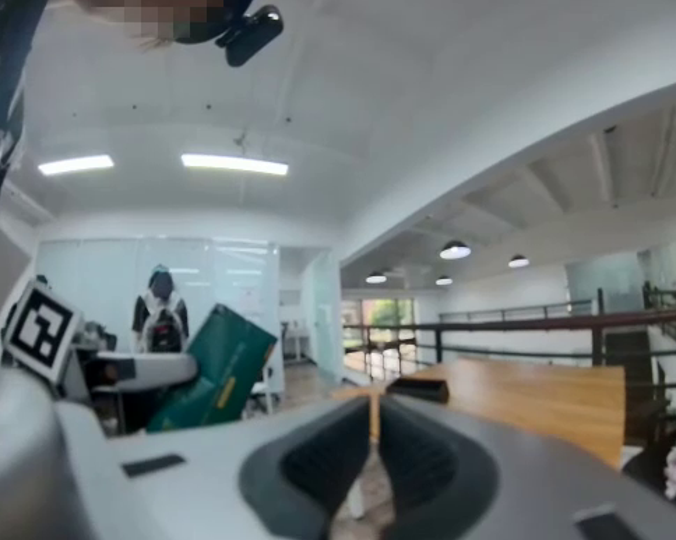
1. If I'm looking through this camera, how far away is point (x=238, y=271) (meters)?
3.29m
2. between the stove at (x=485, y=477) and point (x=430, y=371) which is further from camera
not in view
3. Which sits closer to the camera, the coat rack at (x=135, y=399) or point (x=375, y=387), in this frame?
no coat rack in view
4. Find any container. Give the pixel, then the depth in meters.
(x=418, y=391), 0.60m
